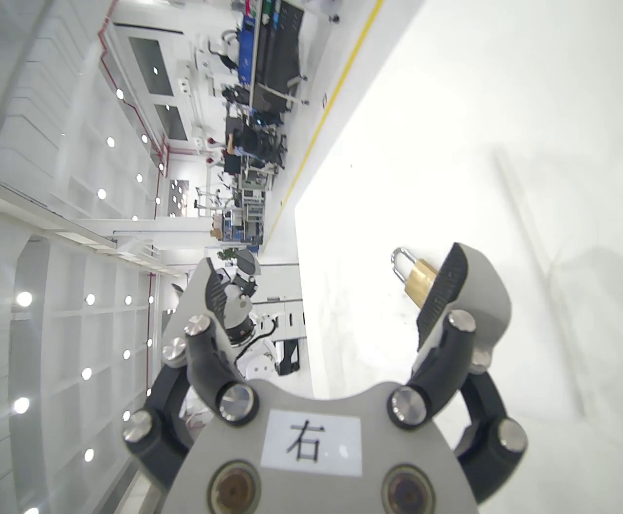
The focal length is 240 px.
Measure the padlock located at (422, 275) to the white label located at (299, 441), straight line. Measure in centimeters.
22.0 centimeters
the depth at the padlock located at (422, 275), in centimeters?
23.7 centimeters
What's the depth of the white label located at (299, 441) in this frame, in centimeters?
5.1 centimeters
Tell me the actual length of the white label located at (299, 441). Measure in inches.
0.9 inches
